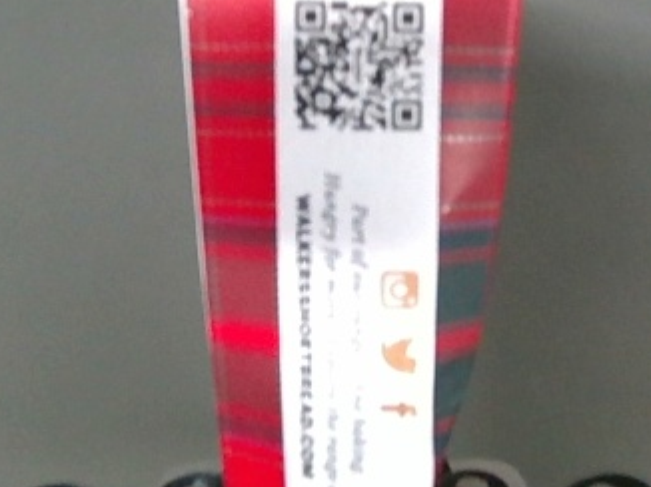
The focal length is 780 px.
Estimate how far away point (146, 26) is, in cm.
29.3
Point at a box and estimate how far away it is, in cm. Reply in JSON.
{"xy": [354, 182], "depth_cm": 10.5}
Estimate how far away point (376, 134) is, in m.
0.10
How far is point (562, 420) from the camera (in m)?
0.34
